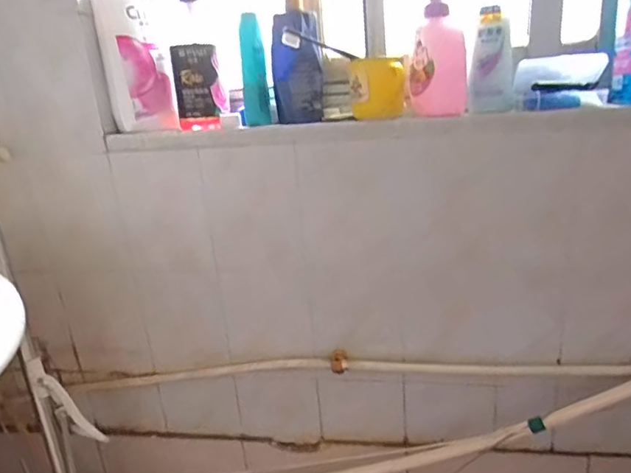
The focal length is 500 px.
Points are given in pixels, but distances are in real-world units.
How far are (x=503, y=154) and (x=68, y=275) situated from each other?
73.9 centimetres

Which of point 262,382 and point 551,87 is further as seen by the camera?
point 262,382

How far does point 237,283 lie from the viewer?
845 mm

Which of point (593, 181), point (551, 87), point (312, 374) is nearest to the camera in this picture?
point (551, 87)

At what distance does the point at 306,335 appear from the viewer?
855 millimetres

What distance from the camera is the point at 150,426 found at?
37.33 inches

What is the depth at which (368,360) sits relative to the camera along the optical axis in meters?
0.832

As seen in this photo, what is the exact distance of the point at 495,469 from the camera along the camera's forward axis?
88.8 centimetres

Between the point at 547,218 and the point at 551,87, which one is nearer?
the point at 551,87

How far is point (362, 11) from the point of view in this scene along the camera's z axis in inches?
30.59

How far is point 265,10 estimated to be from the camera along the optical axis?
760 mm

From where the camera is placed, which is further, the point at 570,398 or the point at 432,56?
the point at 570,398

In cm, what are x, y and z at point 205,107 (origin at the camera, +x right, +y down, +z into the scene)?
(-16.7, -19.5, 78.7)

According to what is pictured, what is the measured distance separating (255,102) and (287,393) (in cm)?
49.6

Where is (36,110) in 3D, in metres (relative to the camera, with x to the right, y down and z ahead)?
(-0.429, -0.192, 0.810)

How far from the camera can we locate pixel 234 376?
89.8 cm

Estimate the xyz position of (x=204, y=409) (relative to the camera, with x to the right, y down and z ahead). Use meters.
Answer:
(-0.204, 0.320, 0.926)

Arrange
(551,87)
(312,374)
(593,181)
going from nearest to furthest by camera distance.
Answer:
(551,87)
(593,181)
(312,374)

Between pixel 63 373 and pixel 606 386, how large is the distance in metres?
0.941

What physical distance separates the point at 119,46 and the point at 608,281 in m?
0.841

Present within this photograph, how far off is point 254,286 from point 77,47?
0.442 m

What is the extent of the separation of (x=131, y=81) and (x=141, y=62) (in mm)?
33

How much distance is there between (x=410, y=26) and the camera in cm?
74.6
